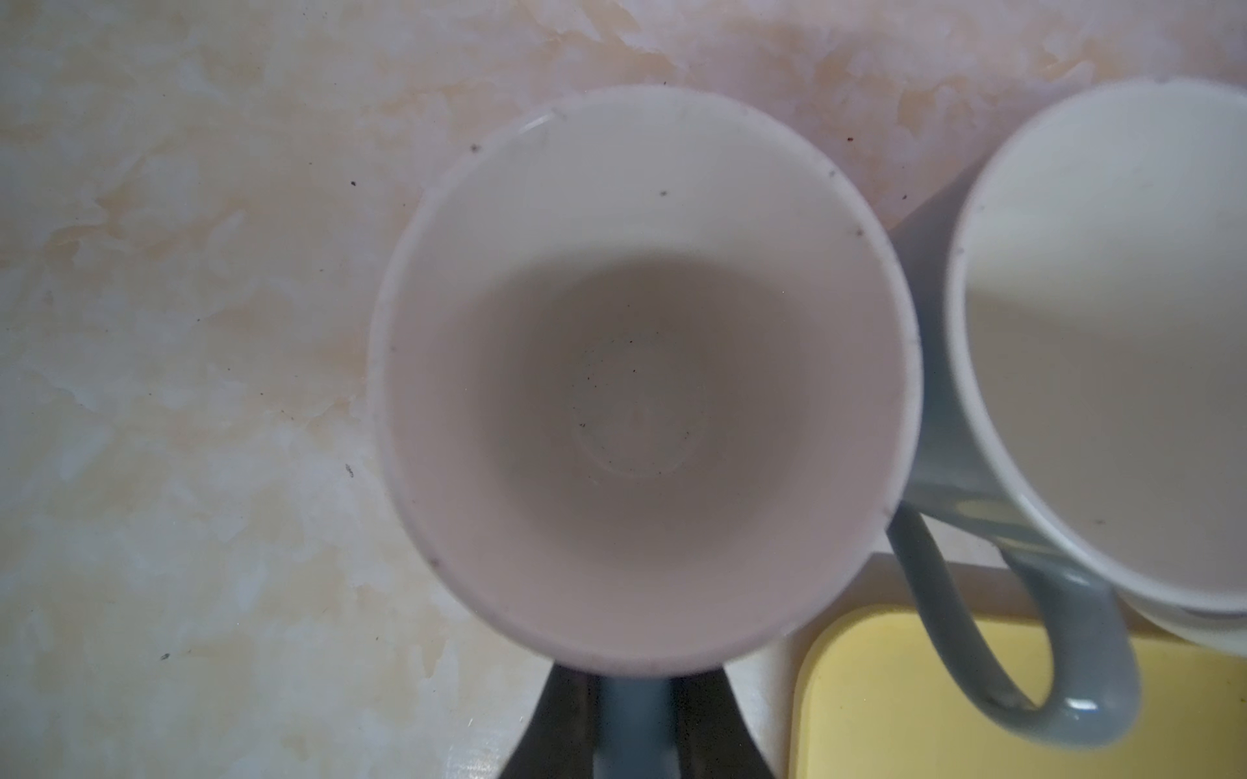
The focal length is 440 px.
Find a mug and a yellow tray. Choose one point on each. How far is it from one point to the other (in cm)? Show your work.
Mug: pixel (1075, 255), depth ≈ 10.1 cm
Yellow tray: pixel (885, 718), depth ≈ 15.6 cm
Offset across the image ≈ 14.2 cm
Depth offset = 15.6 - 10.1 = 5.5 cm
Straight-line distance = sqrt(offset across the image^2 + depth offset^2) = sqrt(14.2^2 + 5.5^2) = 15.2 cm
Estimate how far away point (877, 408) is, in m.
0.068
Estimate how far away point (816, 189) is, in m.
0.068
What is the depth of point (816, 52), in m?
0.186
